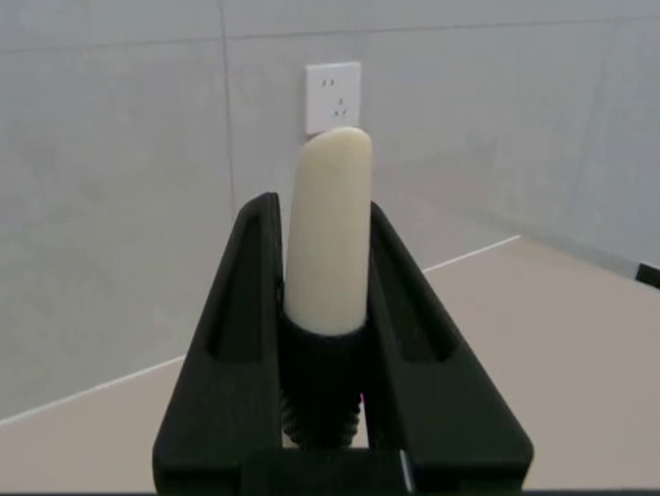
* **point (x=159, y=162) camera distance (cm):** 44.1
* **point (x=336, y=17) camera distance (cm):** 48.6
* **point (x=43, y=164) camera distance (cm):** 38.4
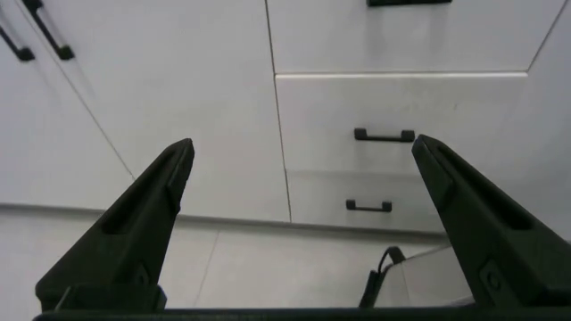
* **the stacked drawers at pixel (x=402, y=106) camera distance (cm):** 47.7
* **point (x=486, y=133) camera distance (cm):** 49.9
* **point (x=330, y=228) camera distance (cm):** 78.3
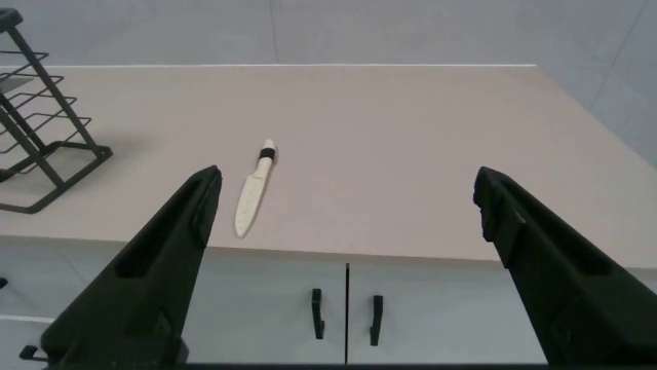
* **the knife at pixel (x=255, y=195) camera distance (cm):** 41.3
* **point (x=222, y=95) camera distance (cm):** 61.5
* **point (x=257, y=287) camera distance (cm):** 44.0
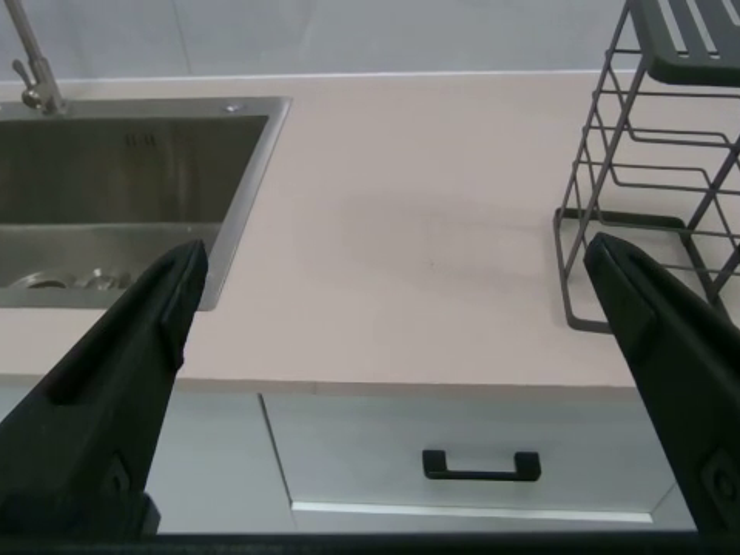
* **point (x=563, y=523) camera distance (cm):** 51.3
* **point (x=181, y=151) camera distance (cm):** 69.6
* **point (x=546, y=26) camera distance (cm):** 73.9
